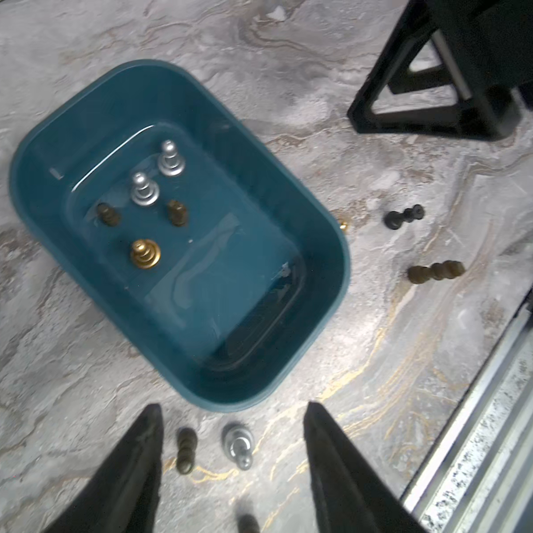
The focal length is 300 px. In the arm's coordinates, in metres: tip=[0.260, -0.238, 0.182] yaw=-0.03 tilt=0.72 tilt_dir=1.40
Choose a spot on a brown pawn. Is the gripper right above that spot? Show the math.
Brown pawn: at (451, 269)
Where the gripper would land: (212, 363)
Offset right in the image ≈ 0.199 m
Offset up in the image ≈ 0.072 m
Image right, in the arm's axes = (cos(yaw), sin(yaw)) = (cos(-0.03), sin(-0.03)) = (1.000, -0.030)
Image up, in the arm's axes = (-sin(yaw), cos(yaw)) = (0.030, 1.000)
Move = offset right × image right + offset up × image up = 0.199 × (1.000, -0.030) + 0.072 × (0.030, 1.000) = (0.201, 0.066) m
Target = tip + move = (0.260, -0.238) + (0.201, 0.066) = (0.461, -0.172) m
Length of the move = √(0.201² + 0.066²) = 0.212 m
Lined up (within 0.02 m)? 0.212 ≥ 0.02, so no
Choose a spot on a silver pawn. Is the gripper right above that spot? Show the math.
Silver pawn: at (170, 161)
Where the gripper would land: (212, 363)
Offset right in the image ≈ -0.042 m
Offset up in the image ≈ 0.165 m
Image right, in the arm's axes = (cos(yaw), sin(yaw)) = (cos(-0.03), sin(-0.03)) = (1.000, -0.030)
Image up, in the arm's axes = (-sin(yaw), cos(yaw)) = (0.030, 1.000)
Move = offset right × image right + offset up × image up = -0.042 × (1.000, -0.030) + 0.165 × (0.030, 1.000) = (-0.037, 0.166) m
Target = tip + move = (0.260, -0.238) + (-0.037, 0.166) = (0.223, -0.072) m
Length of the move = √((-0.037)² + 0.166²) = 0.170 m
Lined up (within 0.02 m)? 0.170 ≥ 0.02, so no
